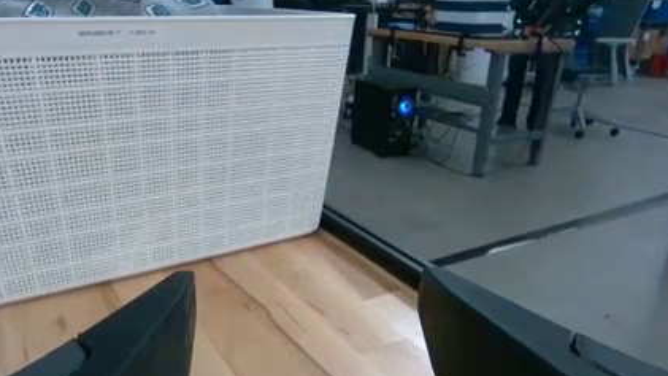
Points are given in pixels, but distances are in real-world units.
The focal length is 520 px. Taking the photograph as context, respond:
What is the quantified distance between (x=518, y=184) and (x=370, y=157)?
3.169ft

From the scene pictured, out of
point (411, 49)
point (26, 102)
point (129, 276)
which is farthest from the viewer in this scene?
point (411, 49)

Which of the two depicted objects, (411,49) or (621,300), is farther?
(411,49)

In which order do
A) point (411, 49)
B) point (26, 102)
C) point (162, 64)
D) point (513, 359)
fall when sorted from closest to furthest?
point (513, 359), point (26, 102), point (162, 64), point (411, 49)

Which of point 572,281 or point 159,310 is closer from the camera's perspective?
point 159,310

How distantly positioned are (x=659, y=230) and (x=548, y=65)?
1256mm

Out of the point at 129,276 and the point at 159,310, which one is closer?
the point at 159,310

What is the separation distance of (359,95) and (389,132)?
36.8 centimetres

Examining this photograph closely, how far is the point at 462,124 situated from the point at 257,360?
11.075ft

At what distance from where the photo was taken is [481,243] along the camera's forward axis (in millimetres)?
2543

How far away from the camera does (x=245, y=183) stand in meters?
0.465

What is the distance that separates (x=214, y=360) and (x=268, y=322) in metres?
0.059

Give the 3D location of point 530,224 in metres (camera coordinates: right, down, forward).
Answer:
(1.013, 0.194, 2.807)

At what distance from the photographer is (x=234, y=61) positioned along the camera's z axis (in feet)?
1.349

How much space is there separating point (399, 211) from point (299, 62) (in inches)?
96.52

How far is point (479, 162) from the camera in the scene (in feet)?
11.207

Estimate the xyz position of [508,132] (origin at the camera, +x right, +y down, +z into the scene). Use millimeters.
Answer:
(1146, -364, 3602)

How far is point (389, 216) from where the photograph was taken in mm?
2777

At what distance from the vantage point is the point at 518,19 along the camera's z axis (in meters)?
3.476

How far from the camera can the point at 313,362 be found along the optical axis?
359 millimetres

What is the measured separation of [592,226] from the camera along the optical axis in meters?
2.838

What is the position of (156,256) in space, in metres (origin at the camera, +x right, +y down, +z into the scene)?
(-0.158, 0.061, 0.441)

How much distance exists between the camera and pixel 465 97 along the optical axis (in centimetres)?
335.4
